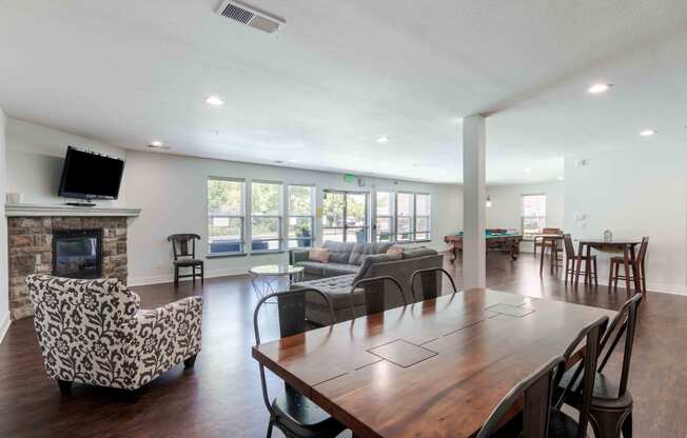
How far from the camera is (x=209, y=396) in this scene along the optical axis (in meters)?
2.50

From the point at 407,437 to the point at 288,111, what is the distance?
3663mm

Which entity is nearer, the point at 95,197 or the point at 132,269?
the point at 95,197

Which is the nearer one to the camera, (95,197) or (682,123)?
(682,123)

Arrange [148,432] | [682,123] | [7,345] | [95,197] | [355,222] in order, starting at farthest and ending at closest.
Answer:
1. [355,222]
2. [95,197]
3. [682,123]
4. [7,345]
5. [148,432]

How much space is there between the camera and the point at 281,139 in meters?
5.41

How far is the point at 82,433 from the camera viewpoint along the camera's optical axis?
2088 mm

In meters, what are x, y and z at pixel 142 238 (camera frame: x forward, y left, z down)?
(6.48, 3.71, 0.36)

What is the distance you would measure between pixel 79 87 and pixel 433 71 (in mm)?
3232

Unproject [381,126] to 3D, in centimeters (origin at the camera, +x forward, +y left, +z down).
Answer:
(468, -51, -123)

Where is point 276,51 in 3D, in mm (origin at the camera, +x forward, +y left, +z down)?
(2551, 487, -1223)

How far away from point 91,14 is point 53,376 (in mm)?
2471

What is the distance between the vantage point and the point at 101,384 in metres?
2.44

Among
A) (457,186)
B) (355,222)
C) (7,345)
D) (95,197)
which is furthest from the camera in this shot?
(457,186)

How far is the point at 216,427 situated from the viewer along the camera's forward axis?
213 centimetres

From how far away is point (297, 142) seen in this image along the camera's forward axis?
563 cm

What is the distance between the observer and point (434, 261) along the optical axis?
469cm

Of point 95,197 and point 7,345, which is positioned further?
point 95,197

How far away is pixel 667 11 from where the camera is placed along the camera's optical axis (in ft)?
6.59

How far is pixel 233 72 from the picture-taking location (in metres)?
2.95

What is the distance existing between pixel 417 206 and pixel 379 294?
33.4 ft

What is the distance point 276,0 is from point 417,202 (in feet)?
34.6

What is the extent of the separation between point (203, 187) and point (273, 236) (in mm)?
1909
